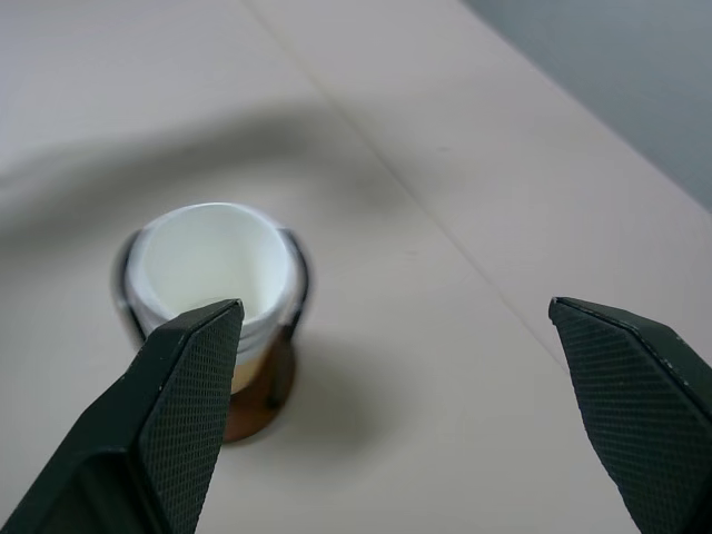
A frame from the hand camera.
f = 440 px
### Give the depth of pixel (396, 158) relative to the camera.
Approximately 19.6 inches.

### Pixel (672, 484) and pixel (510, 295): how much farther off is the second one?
About 13.9 inches further away.

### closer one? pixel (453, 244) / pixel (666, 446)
It looks like pixel (666, 446) is nearer.

